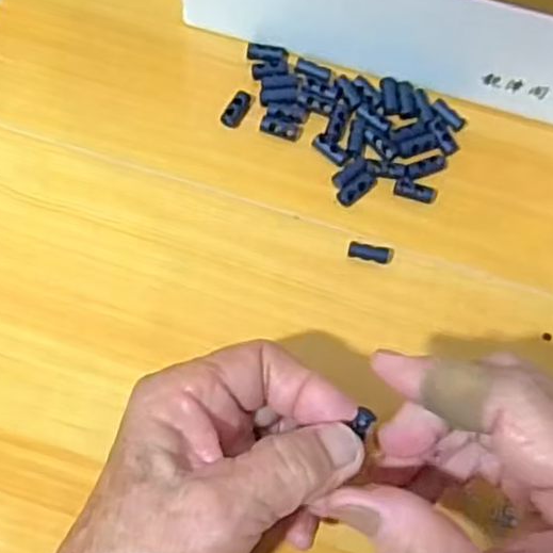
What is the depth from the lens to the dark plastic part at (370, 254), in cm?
33.1
